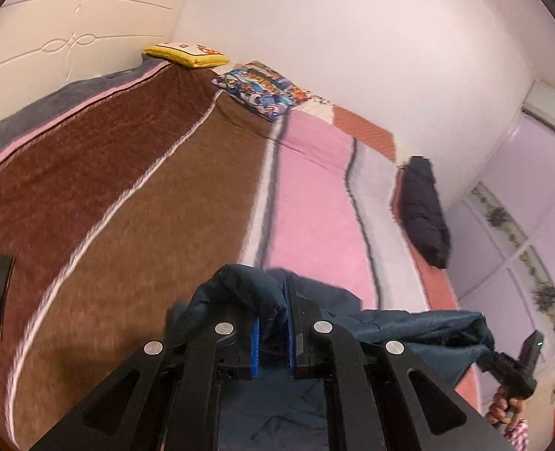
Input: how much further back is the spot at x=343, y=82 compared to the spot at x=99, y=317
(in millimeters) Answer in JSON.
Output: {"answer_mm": 911}
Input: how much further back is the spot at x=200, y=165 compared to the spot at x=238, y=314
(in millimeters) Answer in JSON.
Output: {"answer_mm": 511}
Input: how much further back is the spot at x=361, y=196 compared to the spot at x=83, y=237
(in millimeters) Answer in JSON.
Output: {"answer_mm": 714}
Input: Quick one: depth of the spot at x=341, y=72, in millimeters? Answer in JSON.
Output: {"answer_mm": 1121}
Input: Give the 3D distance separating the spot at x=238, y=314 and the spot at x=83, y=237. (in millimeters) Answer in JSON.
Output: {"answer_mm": 386}
